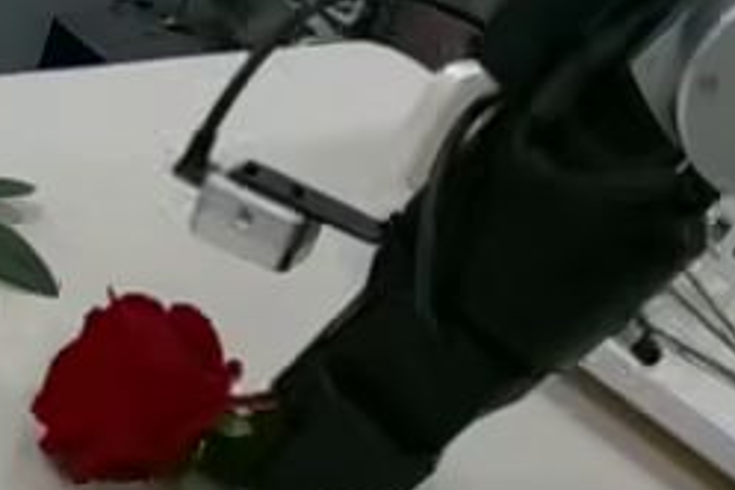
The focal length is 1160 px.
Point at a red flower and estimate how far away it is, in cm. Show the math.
Position in the image: (137, 385)
Endpoints: (65, 473), (200, 313)
Span in the image = sqrt((200 - 65)^2 + (473 - 313)^2) = 209 px
True span: about 8.4 cm
Depth = focal length * true span / span in the image = 1160 * 8.4 / 209 = 46.6 cm
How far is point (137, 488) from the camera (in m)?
0.478
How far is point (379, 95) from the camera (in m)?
1.020
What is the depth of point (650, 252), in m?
0.380
